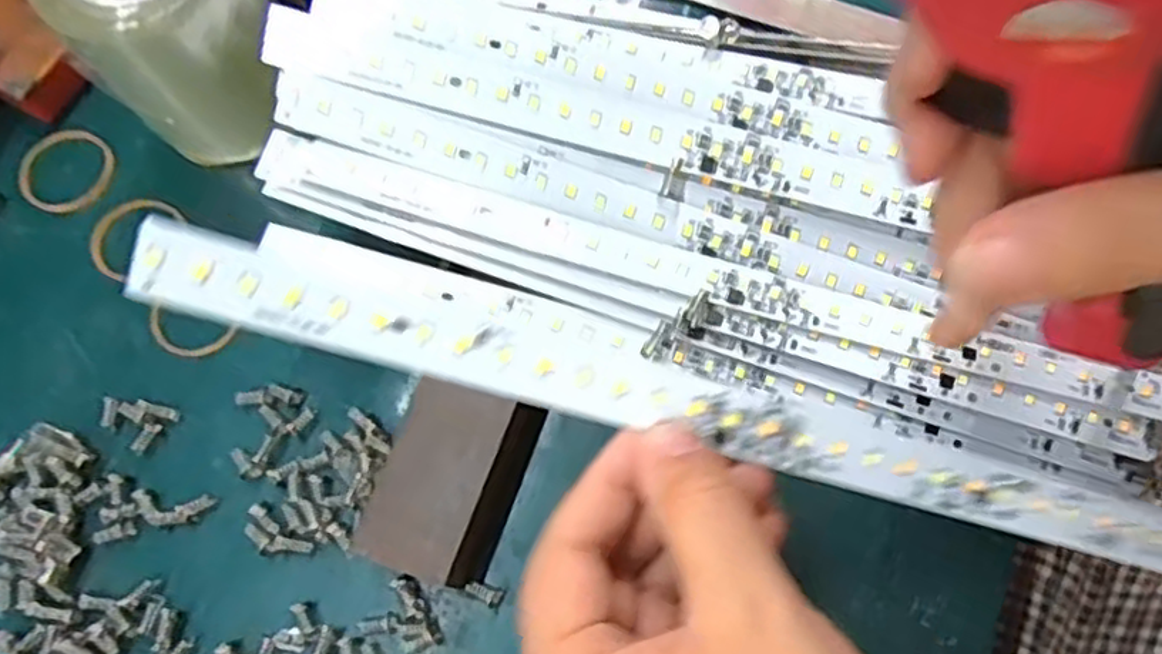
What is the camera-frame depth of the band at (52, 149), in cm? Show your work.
Edges: (17, 172), (116, 172)
Actual span across the view ≈ 3.6 cm
Span in pixels = 116 - 17 = 99 px
Focal length ≈ 840 px
Distance = focal length * actual span / span in pixels = 840 * 3.6 / 99 = 30.5 cm
